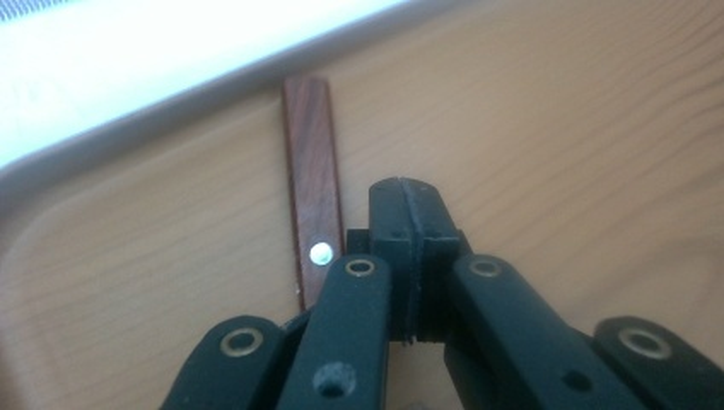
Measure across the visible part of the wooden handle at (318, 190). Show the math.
True span ≈ 1.3 cm
Opposite edges: (291, 193), (339, 189)
Apparent span = √((339 - 291)² + (193 - 189)²) = 48 px
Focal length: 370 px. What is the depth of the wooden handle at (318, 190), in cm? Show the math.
Distance from the camera = focal length · true span / apparent span = 370 · 1.3 / 48 = 10.0 cm
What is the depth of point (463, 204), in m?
0.130
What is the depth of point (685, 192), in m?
0.148
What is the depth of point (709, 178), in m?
0.152
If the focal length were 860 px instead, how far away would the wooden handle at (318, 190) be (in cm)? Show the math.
Distance from the camera = focal length · true span / apparent span = 860 · 1.3 / 48 = 23.3 cm
